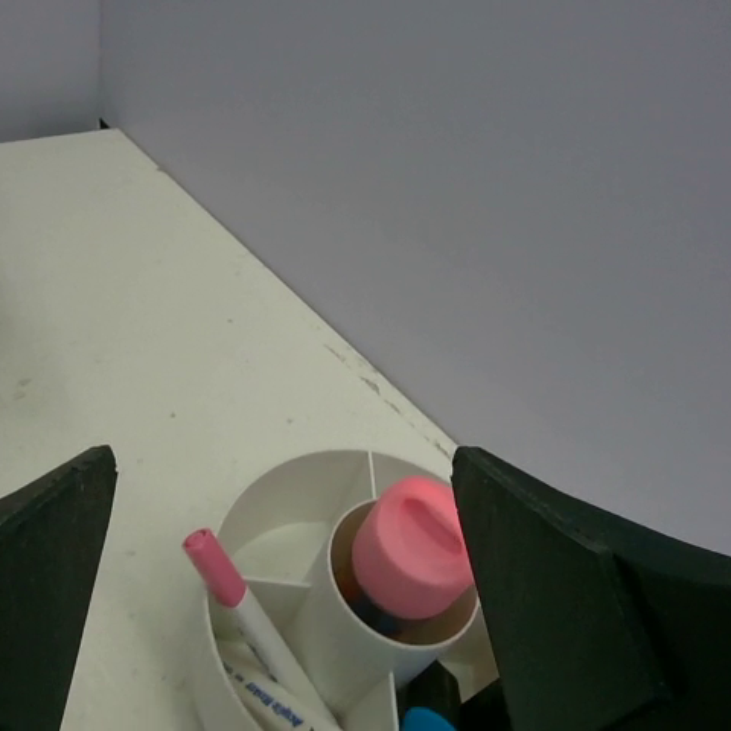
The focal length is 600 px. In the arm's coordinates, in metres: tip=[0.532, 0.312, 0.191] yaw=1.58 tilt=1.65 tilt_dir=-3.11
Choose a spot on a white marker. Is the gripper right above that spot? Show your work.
White marker: pixel (258, 646)
Where the gripper would land: (212, 644)
Offset right in the image ≈ 0.018 m
Offset up in the image ≈ 0.003 m
Image right, in the arm's axes = (cos(yaw), sin(yaw)) = (cos(1.58), sin(1.58)) = (-0.009, 1.000)
Image up, in the arm's axes = (-sin(yaw), cos(yaw)) = (-1.000, -0.009)
Move = offset right × image right + offset up × image up = 0.018 × (-0.009, 1.000) + 0.003 × (-1.000, -0.009) = (-0.003, 0.018) m
New position = tip + move = (0.532, 0.312) + (-0.003, 0.018) = (0.529, 0.330) m
Length of the move = √((-0.003)² + 0.018²) = 0.018 m
Lined up (within 0.02 m)? 0.018 < 0.02, so yes
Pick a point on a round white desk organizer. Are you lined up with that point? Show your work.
Round white desk organizer: pixel (287, 491)
Where the gripper would land: (212, 644)
Offset right in the image ≈ 0.031 m
Offset up in the image ≈ 0.078 m
Image right, in the arm's axes = (cos(yaw), sin(yaw)) = (cos(1.58), sin(1.58)) = (-0.009, 1.000)
Image up, in the arm's axes = (-sin(yaw), cos(yaw)) = (-1.000, -0.009)
Move = offset right × image right + offset up × image up = 0.031 × (-0.009, 1.000) + 0.078 × (-1.000, -0.009) = (-0.078, 0.030) m
New position = tip + move = (0.532, 0.312) + (-0.078, 0.030) = (0.454, 0.342) m
Length of the move = √((-0.078)² + 0.030²) = 0.084 m
Lined up (within 0.02 m)? 0.084 ≥ 0.02, so no
